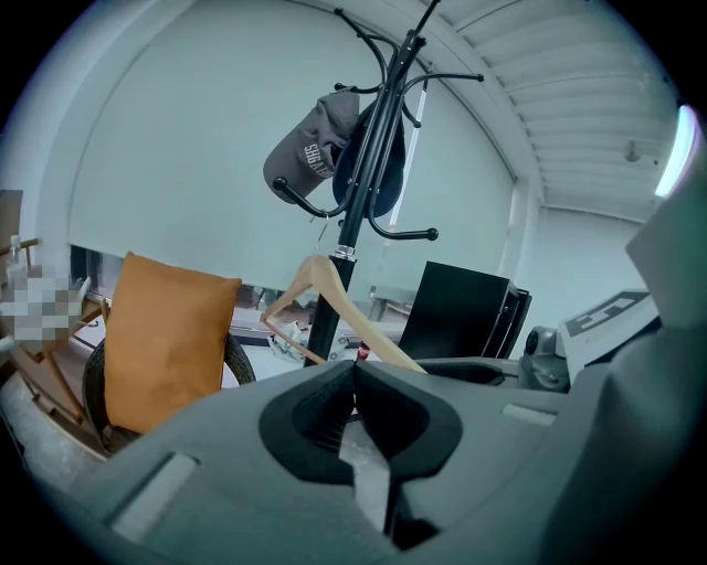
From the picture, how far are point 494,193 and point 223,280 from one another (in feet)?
7.17

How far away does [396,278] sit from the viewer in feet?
3.06

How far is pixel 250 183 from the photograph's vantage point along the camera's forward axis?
1.723ft

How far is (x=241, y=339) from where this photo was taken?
0.75 metres

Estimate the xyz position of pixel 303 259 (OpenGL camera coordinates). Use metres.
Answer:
(-0.211, 0.088, -0.686)

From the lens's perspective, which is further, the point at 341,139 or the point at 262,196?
the point at 262,196

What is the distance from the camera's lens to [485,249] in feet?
4.51

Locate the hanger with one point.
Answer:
(338,305)

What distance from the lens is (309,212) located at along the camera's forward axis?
235 mm

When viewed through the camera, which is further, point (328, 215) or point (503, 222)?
point (503, 222)

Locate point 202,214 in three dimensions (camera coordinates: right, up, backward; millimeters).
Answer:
(-566, 249, -476)

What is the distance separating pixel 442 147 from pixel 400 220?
66.7 cm

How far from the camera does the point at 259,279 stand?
627mm

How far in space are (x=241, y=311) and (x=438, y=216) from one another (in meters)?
1.37

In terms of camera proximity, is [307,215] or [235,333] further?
[235,333]

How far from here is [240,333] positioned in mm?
759

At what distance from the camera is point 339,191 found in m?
0.27

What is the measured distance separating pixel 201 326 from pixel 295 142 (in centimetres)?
48.3
